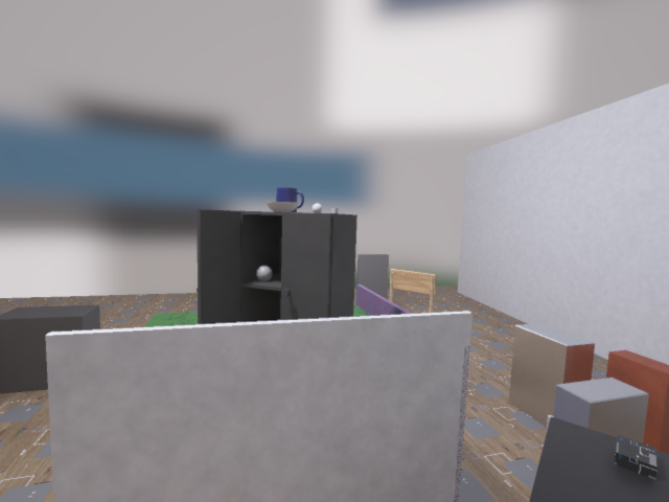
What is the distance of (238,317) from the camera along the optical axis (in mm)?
1218

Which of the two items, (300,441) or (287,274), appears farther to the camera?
(287,274)

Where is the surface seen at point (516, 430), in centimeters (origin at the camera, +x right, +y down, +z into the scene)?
(114.9, 112.9, 216.2)

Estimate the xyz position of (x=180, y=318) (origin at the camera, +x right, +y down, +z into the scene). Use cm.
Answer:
(-74.3, 32.5, 165.5)

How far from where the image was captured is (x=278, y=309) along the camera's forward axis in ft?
4.83

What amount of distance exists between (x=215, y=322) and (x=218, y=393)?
30.6cm

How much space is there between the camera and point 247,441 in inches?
35.54

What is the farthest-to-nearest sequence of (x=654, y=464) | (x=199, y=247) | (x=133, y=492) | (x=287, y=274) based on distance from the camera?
1. (x=287, y=274)
2. (x=199, y=247)
3. (x=133, y=492)
4. (x=654, y=464)

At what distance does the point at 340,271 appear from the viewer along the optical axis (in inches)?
46.03

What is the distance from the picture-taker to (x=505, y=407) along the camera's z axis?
2428 mm

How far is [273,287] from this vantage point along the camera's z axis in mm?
1169

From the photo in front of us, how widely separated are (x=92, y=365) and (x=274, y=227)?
775mm

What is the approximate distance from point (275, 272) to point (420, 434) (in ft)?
2.60

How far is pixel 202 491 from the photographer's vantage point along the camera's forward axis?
2.898 feet

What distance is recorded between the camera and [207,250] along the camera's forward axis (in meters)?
1.08

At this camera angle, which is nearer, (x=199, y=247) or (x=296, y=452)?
(x=296, y=452)

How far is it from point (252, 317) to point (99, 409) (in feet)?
1.83

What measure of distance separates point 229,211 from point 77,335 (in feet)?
1.78

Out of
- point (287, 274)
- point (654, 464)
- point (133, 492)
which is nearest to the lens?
point (654, 464)

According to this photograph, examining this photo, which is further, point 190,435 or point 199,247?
point 199,247

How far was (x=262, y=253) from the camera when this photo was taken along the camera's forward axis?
1.33 meters

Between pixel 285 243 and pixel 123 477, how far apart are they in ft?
2.40

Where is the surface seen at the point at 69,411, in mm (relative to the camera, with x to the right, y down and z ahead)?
(-604, 366, 782)
